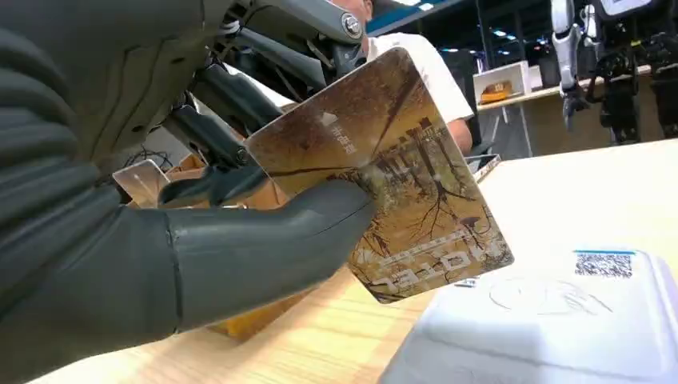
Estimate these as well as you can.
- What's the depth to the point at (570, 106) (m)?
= 1.922
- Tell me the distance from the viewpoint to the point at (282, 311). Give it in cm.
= 23.8
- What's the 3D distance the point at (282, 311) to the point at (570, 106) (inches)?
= 87.6
